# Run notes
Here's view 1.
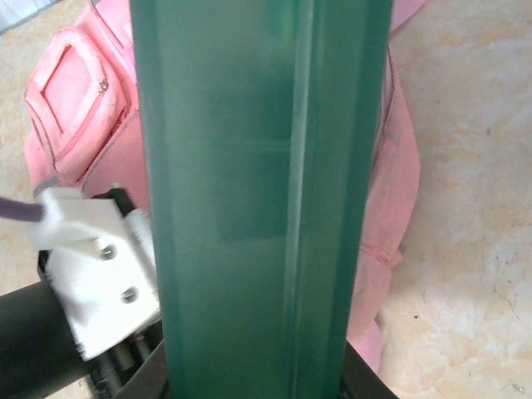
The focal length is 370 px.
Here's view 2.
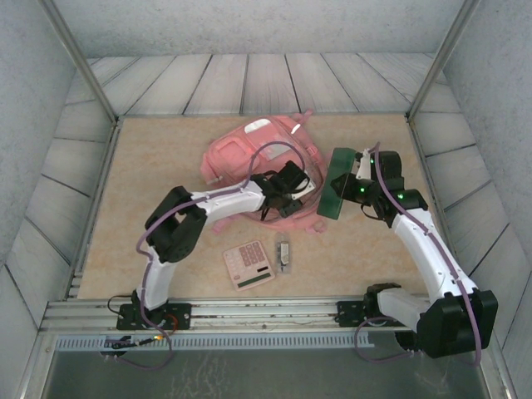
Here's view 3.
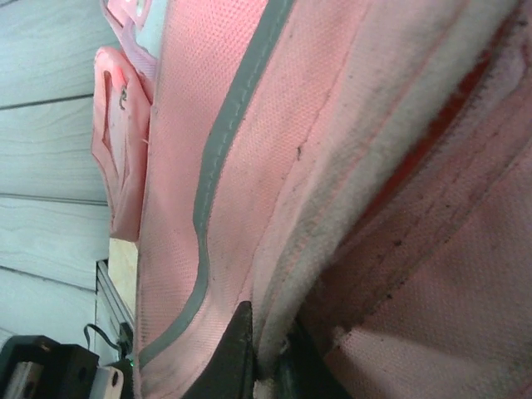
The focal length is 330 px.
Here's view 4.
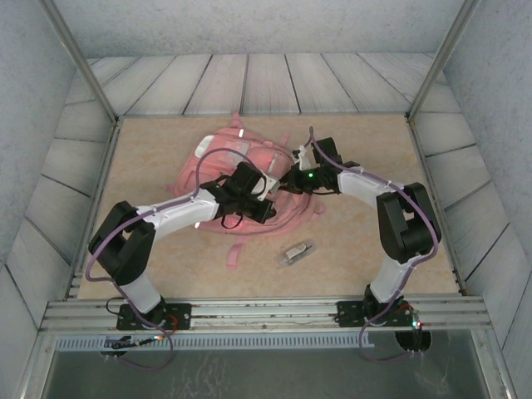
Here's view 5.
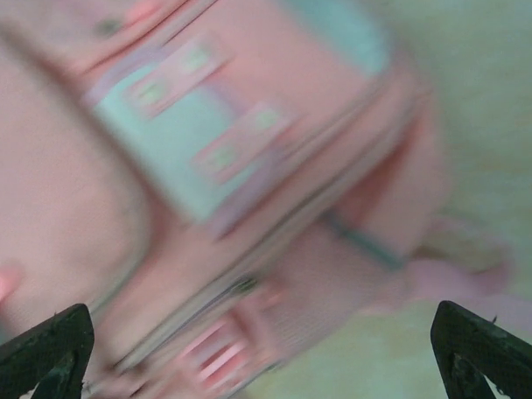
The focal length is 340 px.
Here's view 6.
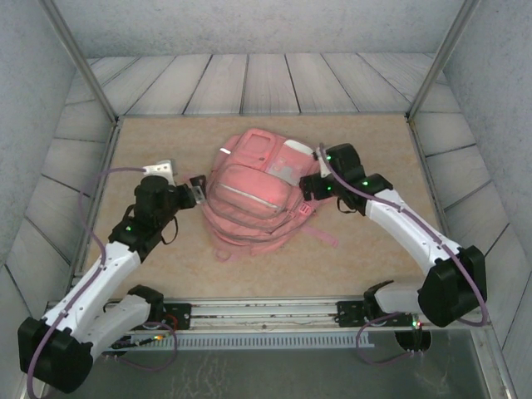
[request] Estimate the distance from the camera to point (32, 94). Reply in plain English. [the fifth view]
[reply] The distance from the camera to point (32, 94) is 20.0cm.
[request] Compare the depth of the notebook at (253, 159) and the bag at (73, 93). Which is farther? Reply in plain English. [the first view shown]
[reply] Of the notebook at (253, 159) and the bag at (73, 93), the more distant from the viewpoint is the bag.
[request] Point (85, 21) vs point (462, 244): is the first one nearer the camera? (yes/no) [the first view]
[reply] No
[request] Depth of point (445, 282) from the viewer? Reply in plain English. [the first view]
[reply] The range from the camera to point (445, 282) is 24.0cm.
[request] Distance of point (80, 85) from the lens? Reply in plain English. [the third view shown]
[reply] The distance between the camera and point (80, 85) comes out to 59.2cm.
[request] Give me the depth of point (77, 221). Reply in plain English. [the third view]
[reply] Along the camera's viewing axis, point (77, 221) is 65.9cm out.
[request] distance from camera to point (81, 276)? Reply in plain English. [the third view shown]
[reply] As far as I can tell, point (81, 276) is 69.8cm from the camera.
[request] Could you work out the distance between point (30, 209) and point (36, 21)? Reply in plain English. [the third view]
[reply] The distance from point (30, 209) to point (36, 21) is 33.0cm.
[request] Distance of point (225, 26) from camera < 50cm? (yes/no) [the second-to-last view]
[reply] Yes
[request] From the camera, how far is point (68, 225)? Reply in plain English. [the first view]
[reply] The distance between the lens and point (68, 225) is 13.1cm.
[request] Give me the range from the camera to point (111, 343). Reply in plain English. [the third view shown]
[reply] Point (111, 343) sits 62.7cm from the camera.
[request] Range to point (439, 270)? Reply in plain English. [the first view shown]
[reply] The scene depth at point (439, 270) is 24.3cm.
